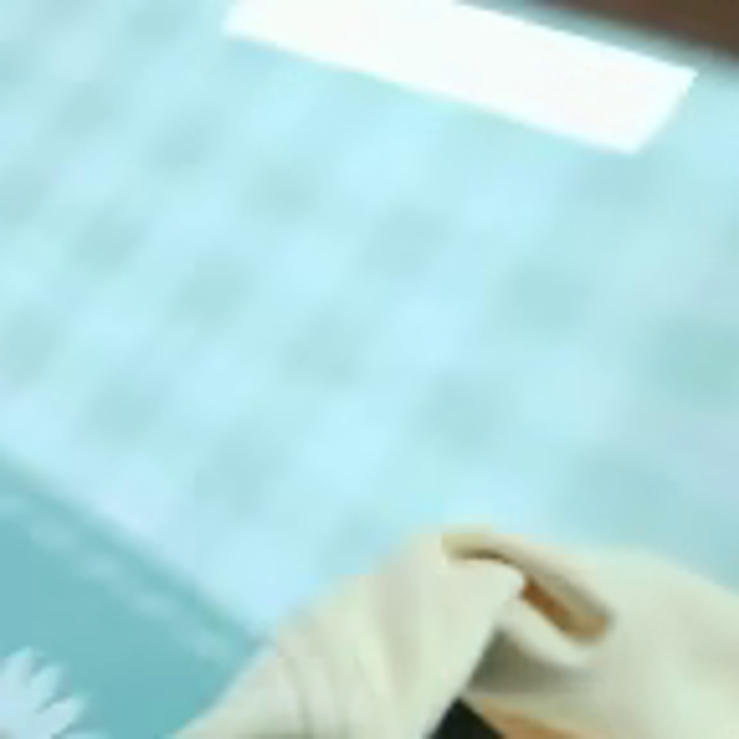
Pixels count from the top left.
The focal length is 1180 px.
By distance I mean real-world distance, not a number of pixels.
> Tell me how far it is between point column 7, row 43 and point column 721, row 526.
0.534 metres
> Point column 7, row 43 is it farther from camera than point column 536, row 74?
yep
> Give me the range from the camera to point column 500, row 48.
0.621 metres
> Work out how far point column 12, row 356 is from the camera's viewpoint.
0.632 metres
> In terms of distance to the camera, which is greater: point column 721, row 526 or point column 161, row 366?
point column 161, row 366
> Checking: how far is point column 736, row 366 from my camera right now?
0.495 metres
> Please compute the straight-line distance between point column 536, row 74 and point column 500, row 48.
0.027 metres
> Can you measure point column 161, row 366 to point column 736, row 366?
0.277 metres
